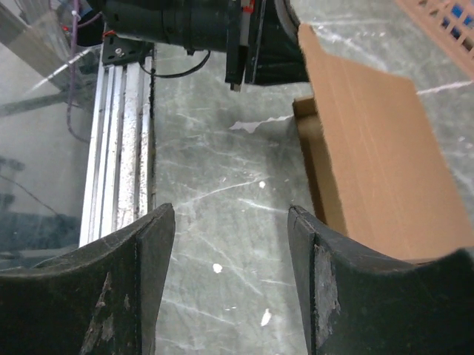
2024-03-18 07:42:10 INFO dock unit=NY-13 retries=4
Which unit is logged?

NY-13

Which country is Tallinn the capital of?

Estonia

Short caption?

Black gripper fingers hover over a scuffed grey surface beside an open brown box.

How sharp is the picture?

Somewhat soft and grainy

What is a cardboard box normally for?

It is normally used to store or ship things.

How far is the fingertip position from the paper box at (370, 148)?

141mm.

